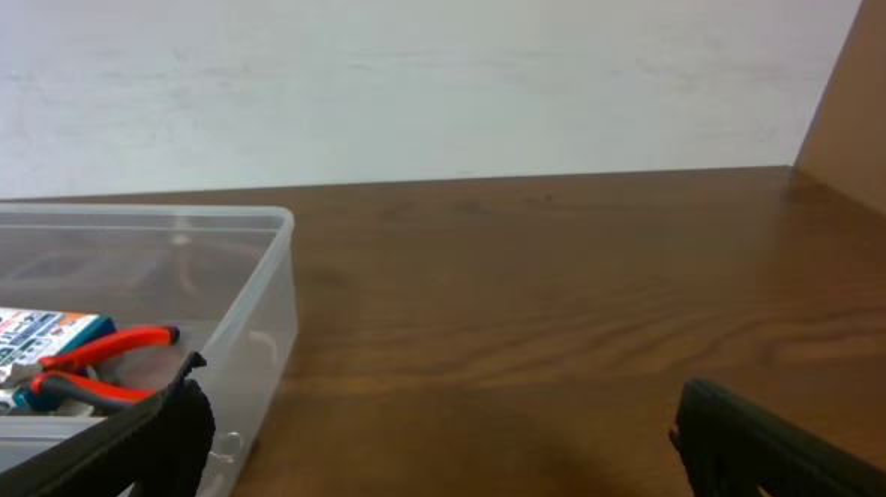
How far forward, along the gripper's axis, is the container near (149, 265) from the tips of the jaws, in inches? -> About 10.4 inches, forward only.
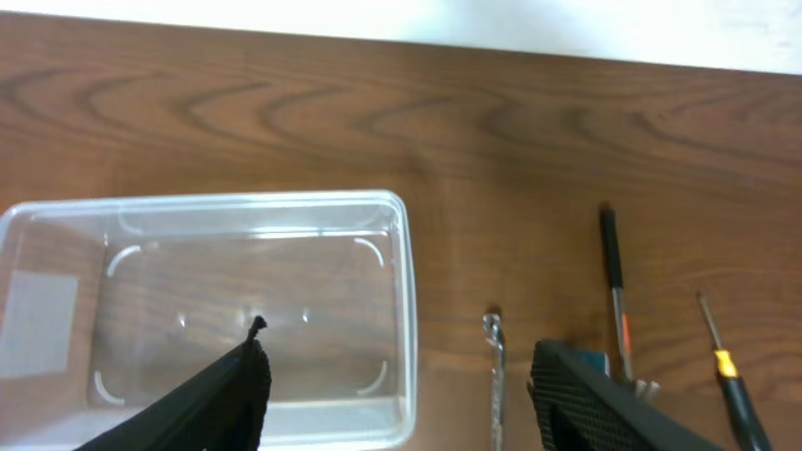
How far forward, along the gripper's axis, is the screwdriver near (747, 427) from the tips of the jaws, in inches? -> About 7.1 inches, forward only.
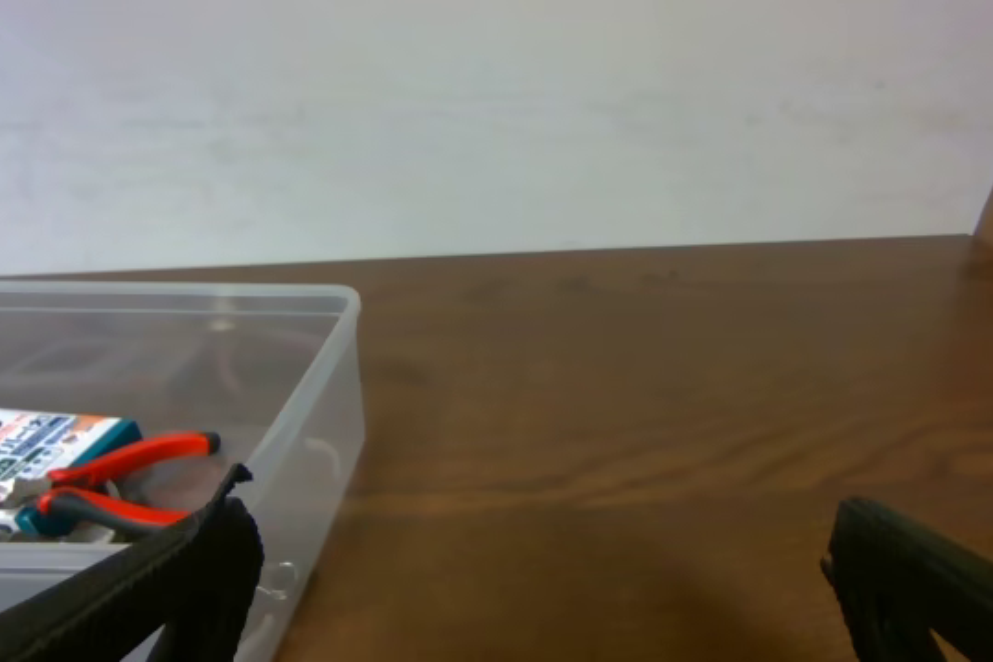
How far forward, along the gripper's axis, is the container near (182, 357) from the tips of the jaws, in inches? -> About 10.3 inches, forward only.
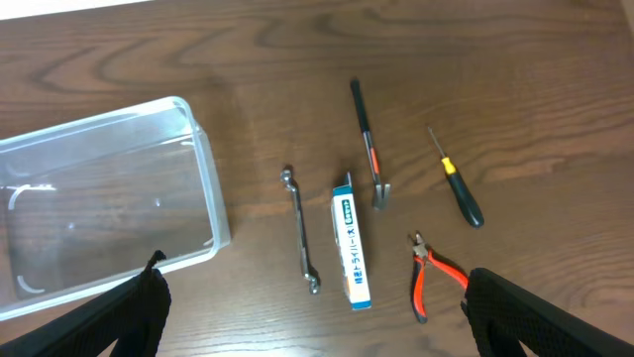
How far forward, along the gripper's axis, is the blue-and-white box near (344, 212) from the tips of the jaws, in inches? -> About 9.3 inches, forward only.
